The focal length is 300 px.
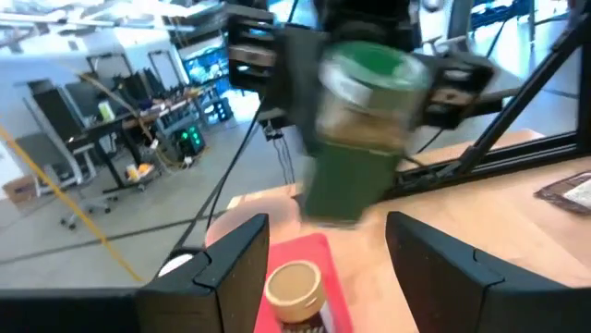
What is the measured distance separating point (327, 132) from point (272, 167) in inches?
120.96

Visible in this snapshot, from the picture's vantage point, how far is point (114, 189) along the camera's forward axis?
12.622 ft

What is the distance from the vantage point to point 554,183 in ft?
1.528

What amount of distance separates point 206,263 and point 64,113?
4.332 meters

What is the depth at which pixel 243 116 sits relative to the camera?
5401 mm

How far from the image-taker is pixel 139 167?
3.955 m

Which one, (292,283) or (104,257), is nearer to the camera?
(292,283)

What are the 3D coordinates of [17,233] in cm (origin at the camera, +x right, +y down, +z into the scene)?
(-347.2, 79.2, 366.2)

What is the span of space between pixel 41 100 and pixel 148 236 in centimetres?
219.4

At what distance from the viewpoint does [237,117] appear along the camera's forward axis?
212.04 inches

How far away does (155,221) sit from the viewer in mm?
2874

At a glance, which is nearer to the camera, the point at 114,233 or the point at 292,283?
the point at 292,283

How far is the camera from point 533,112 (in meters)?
2.579

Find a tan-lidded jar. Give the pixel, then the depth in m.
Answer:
(294, 287), 0.294 m

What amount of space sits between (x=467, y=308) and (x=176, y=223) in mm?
2899

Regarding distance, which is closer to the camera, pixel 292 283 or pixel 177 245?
pixel 292 283

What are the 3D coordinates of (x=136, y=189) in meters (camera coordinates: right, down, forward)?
(-2.163, 0.264, 3.978)

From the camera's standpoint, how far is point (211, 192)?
3128 mm
